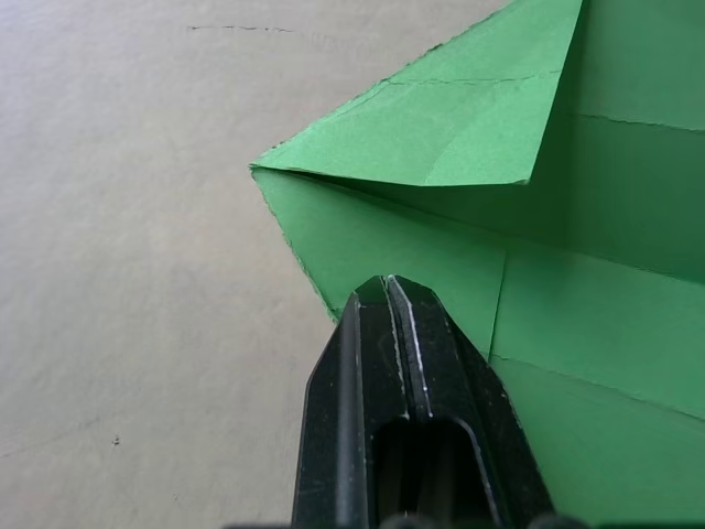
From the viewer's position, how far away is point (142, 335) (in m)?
0.096

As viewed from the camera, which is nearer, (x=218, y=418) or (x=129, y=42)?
(x=218, y=418)

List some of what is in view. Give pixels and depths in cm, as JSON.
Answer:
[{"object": "paper", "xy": [572, 219], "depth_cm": 10.8}]

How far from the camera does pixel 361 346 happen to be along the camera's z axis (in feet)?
0.217

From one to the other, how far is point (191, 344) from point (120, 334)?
0.62 inches

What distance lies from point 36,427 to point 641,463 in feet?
0.409

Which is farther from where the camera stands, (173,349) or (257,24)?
(257,24)

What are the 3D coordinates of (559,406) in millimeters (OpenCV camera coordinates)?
(44, 31, 92)

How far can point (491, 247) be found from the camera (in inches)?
4.34

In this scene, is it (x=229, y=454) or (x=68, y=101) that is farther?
(x=68, y=101)

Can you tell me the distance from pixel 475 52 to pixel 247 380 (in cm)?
11.9

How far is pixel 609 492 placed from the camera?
0.279 ft

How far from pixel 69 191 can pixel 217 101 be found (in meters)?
0.046

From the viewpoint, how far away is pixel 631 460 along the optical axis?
0.288ft

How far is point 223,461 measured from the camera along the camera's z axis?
8.9 cm

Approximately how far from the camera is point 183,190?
112 mm

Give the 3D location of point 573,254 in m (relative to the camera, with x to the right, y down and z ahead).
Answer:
(0.056, -0.002, 0.109)

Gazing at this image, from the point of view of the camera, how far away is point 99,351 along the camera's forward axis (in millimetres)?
94
